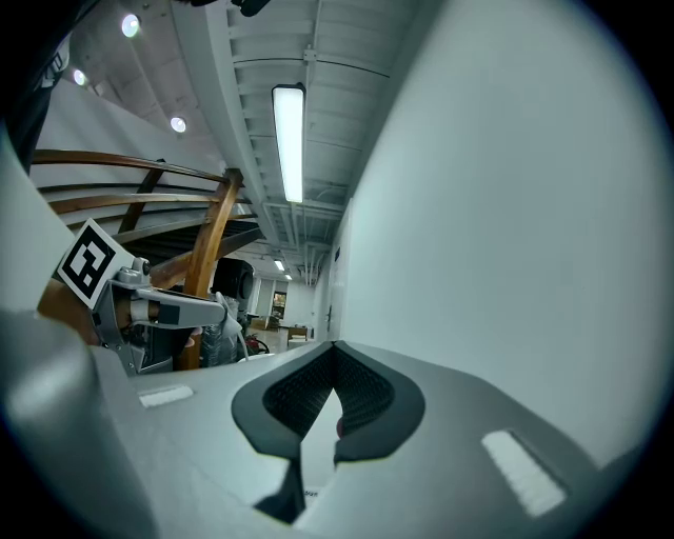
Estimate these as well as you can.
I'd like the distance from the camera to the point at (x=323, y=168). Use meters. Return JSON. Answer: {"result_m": 1.525}
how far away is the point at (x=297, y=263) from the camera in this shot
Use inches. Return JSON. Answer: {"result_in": 144.6}
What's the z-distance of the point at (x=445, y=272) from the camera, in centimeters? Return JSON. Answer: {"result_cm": 30.6}
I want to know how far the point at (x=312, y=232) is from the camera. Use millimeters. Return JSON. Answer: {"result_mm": 2606}
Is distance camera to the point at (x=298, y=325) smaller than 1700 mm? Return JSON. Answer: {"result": false}
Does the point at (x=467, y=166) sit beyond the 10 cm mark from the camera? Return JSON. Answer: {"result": true}
